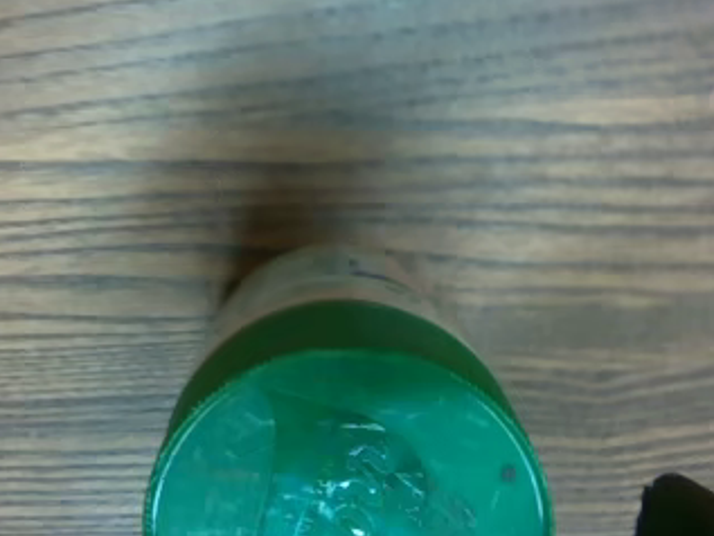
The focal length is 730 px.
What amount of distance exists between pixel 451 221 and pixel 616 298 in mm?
49

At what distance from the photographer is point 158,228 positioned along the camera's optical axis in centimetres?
18.7

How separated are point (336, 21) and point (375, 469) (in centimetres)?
11.5

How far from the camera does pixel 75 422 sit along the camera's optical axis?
0.197m

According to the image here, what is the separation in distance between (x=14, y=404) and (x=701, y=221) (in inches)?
7.47

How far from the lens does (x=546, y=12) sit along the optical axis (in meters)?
0.182

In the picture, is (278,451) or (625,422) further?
(625,422)

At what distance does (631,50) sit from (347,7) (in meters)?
0.072

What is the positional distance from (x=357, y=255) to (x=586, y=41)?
0.078 meters

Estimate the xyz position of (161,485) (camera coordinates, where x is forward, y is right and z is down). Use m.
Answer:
(0.109, -0.030, 0.033)

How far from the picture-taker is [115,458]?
0.656 ft

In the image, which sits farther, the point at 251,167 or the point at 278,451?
the point at 251,167

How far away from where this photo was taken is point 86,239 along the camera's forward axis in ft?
0.613

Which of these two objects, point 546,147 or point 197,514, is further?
point 546,147

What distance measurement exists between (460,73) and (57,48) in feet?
0.332

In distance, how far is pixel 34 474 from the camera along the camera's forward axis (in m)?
0.200

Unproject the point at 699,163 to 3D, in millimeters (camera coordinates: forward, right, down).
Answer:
(192, 87, -27)

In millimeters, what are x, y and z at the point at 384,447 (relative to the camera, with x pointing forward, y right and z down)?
(109, 4, 26)

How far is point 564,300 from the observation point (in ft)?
0.648

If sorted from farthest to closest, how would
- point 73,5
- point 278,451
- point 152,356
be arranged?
point 152,356
point 73,5
point 278,451

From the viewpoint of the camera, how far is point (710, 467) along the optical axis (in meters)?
0.210

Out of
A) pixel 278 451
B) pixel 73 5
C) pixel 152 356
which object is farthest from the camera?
pixel 152 356

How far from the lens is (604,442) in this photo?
0.207 m
